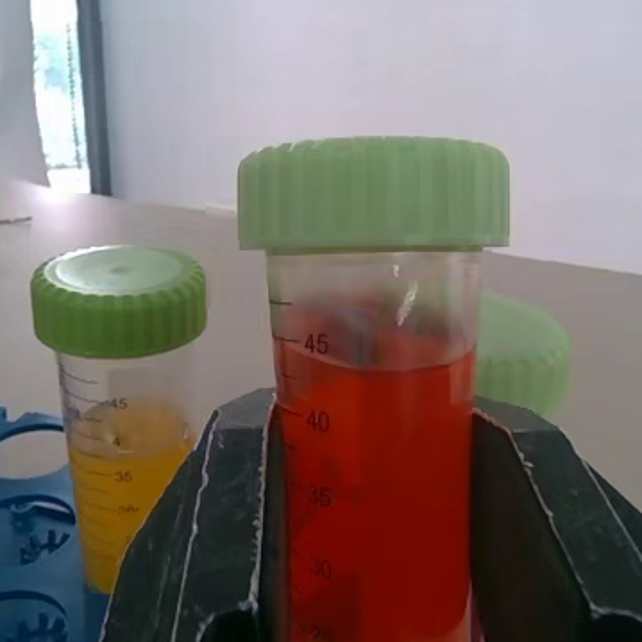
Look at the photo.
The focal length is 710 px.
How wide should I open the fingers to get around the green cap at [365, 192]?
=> Around 0.011 m, I'd say.
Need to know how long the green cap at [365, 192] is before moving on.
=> Around 0.031 m long.
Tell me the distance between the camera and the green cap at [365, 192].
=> The green cap at [365, 192] sits about 0.074 m away.
